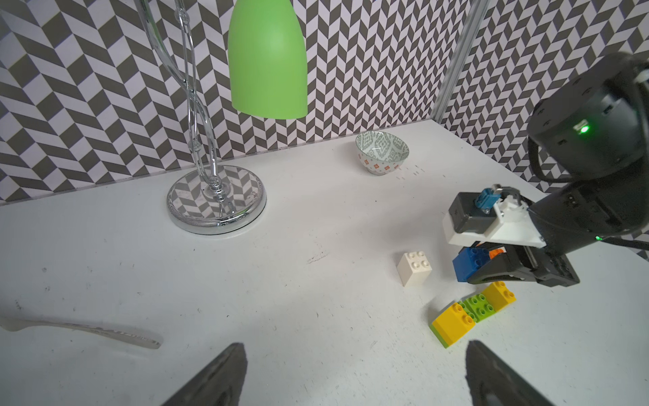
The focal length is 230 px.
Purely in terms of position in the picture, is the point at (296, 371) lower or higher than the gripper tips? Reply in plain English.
In the picture, the point at (296, 371) appears lower than the gripper tips.
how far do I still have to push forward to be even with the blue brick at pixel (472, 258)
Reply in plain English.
About 18.2 cm.
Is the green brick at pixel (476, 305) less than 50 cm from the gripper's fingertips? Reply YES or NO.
YES
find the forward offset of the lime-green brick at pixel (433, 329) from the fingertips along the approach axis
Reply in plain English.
Still 13.8 cm.
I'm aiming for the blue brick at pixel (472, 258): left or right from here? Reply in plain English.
Confirmed: right.
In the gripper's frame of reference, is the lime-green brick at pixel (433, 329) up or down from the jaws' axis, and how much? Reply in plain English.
Shift 16.6 cm down.
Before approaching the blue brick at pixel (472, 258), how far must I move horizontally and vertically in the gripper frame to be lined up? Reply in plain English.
The gripper should go 17.2 cm right and 9.5 cm down.
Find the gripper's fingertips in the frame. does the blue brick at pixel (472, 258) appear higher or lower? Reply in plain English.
In the frame, the blue brick at pixel (472, 258) appears higher than the gripper's fingertips.
